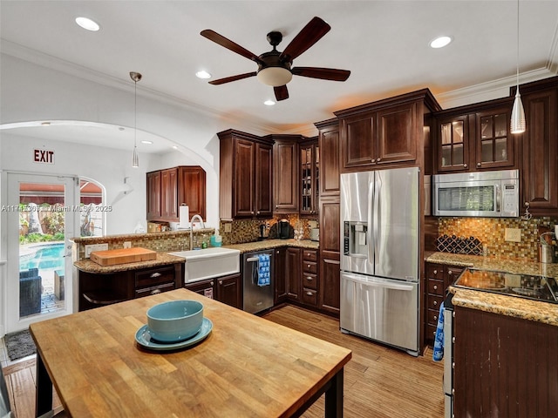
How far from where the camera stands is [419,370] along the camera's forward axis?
254 centimetres

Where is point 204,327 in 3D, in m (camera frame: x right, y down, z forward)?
(-0.32, 0.51, 1.20)

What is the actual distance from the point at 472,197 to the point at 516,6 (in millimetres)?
1667

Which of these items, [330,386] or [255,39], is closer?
[330,386]

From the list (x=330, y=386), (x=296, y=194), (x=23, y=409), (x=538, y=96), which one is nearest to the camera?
(x=330, y=386)

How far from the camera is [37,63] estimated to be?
8.02 ft

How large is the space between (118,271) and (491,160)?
12.4 feet

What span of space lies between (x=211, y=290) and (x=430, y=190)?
274cm

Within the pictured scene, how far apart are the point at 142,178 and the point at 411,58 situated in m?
5.34

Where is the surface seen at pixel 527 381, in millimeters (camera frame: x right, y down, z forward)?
(1350, 942, 1512)

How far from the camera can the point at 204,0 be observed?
1812mm

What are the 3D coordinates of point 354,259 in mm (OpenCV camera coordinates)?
(855, 578, 3148)

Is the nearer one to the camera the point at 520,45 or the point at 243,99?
the point at 520,45

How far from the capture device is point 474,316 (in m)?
1.66

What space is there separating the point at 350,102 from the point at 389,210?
153cm

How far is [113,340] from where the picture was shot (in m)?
1.12

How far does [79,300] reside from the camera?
2.63 meters

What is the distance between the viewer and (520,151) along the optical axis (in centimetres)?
265

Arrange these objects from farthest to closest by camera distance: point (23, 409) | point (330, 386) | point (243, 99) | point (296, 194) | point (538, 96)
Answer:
1. point (296, 194)
2. point (243, 99)
3. point (538, 96)
4. point (23, 409)
5. point (330, 386)

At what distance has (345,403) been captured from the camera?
2113 mm

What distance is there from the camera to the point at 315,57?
2500mm

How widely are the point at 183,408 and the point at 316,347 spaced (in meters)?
0.53

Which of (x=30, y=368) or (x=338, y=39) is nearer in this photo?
(x=338, y=39)
